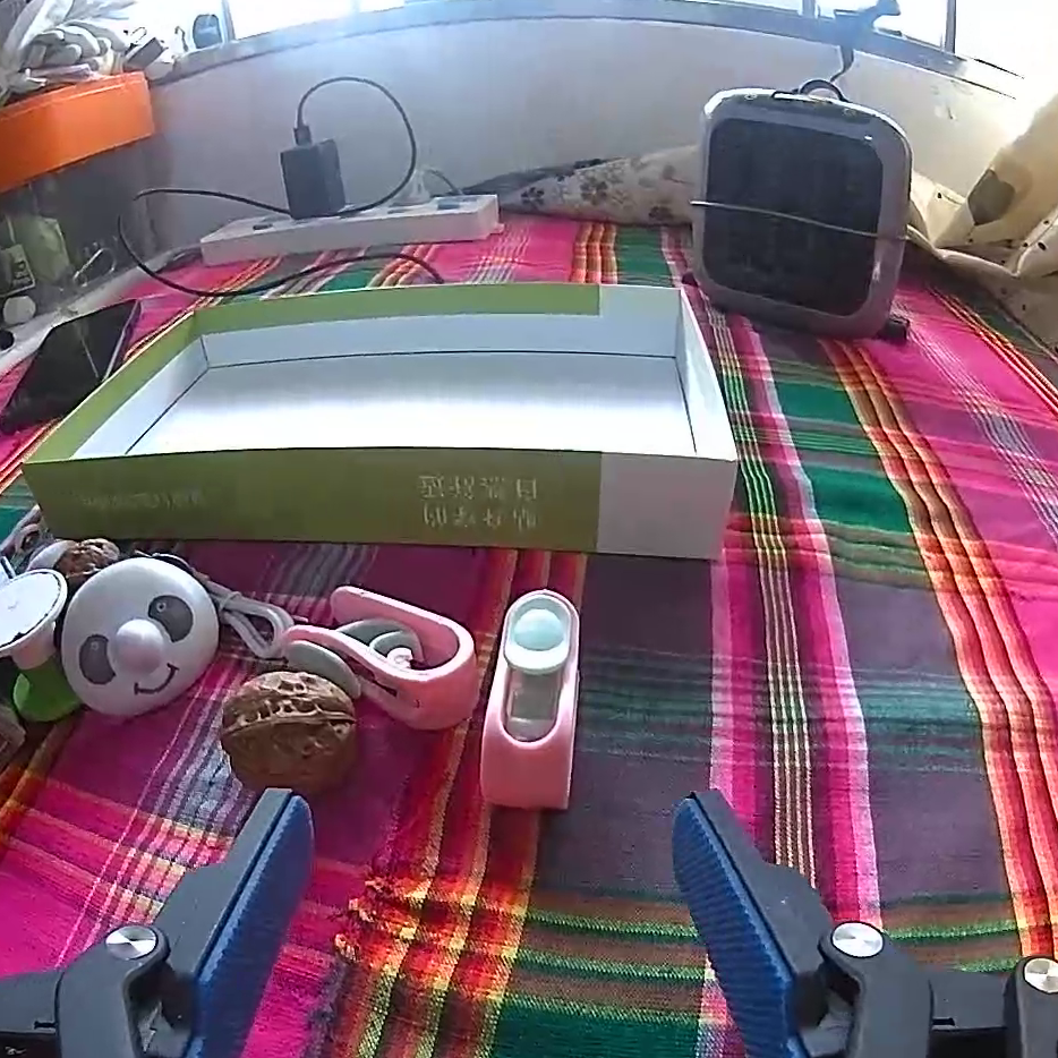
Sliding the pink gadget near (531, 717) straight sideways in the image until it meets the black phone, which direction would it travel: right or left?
Left

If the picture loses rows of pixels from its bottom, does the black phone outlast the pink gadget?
Yes

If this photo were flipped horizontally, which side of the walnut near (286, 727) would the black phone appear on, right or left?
Right

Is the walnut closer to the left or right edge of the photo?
Left

